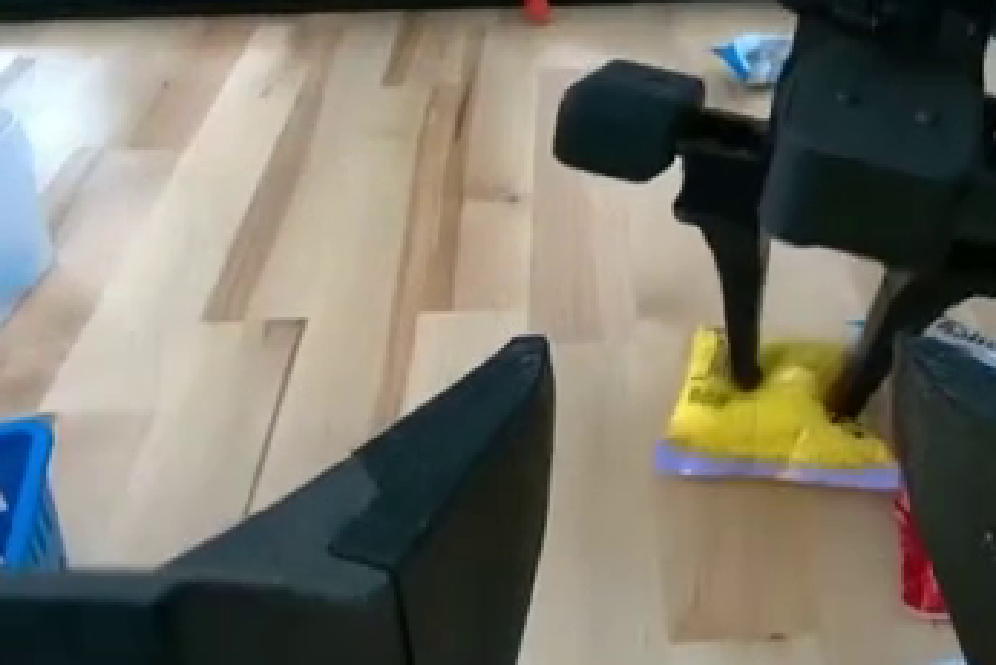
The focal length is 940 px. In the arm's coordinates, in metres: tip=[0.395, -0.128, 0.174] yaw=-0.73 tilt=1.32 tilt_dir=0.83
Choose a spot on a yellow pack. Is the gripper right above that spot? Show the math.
Yellow pack: pixel (778, 418)
Where the gripper would land: below the image
Offset right in the image ~ 0.040 m
Offset up in the image ~ 0.137 m
Image right, in the arm's axes = (cos(yaw), sin(yaw)) = (cos(-0.73), sin(-0.73)) = (0.745, -0.667)
Image up, in the arm's axes = (-sin(yaw), cos(yaw)) = (0.667, 0.745)
Move = offset right * image right + offset up * image up = 0.040 * (0.745, -0.667) + 0.137 * (0.667, 0.745) = (0.121, 0.075) m
New position = tip + move = (0.395, -0.128) + (0.121, 0.075) = (0.516, -0.053) m
Distance to move = sqrt(0.121**2 + 0.075**2) = 0.142 m
Lined up (within 0.02 m)? 0.142 >= 0.02, so no
